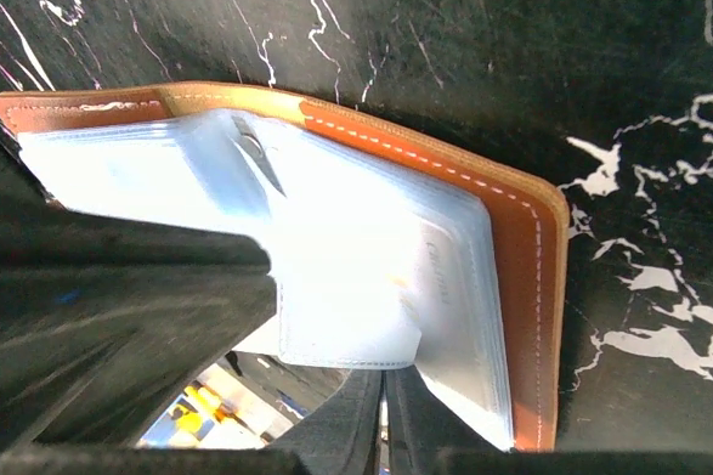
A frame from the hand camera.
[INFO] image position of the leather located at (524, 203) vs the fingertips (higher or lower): higher
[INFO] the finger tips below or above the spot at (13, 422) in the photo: above
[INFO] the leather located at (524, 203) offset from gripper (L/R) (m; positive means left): -0.022
